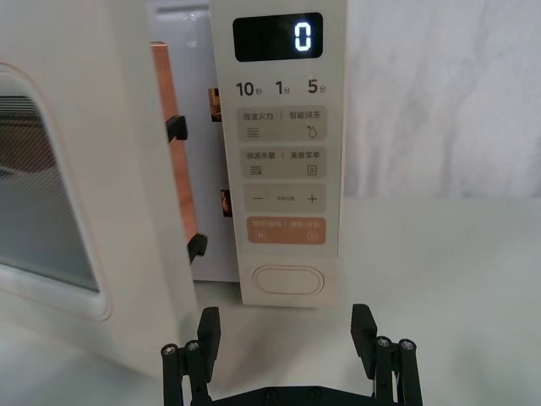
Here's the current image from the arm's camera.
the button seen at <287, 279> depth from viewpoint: 27 centimeters
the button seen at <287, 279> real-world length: 6 centimeters
